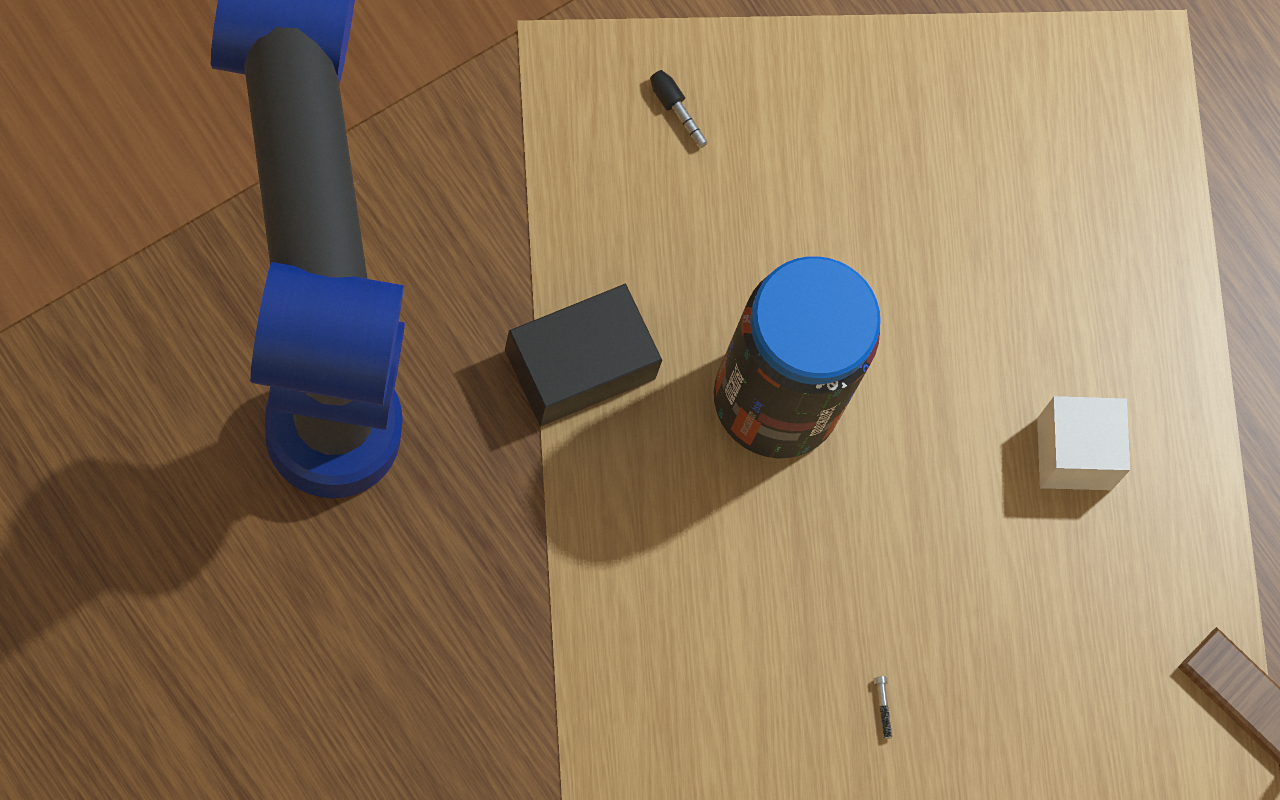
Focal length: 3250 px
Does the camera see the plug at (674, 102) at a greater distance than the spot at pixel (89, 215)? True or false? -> False
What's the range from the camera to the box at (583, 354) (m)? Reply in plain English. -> I'd estimate 1.78 meters.
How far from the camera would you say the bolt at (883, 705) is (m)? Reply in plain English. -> I'd estimate 1.77 meters.
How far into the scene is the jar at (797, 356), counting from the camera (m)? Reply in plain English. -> I'd estimate 1.68 meters.
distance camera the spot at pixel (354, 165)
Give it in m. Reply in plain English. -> 1.84 meters.
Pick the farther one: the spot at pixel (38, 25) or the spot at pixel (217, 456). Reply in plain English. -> It would be the spot at pixel (38, 25).
